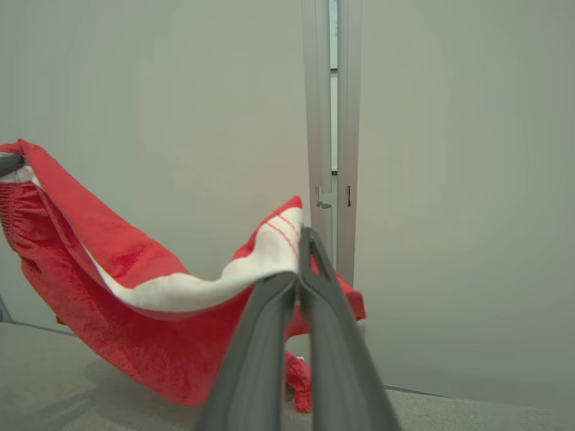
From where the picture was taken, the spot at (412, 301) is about 52cm away.
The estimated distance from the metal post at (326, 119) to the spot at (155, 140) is 31cm.
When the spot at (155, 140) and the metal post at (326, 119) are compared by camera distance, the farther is the spot at (155, 140).
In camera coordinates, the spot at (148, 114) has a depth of 52cm.
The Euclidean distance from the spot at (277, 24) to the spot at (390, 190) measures 30cm.
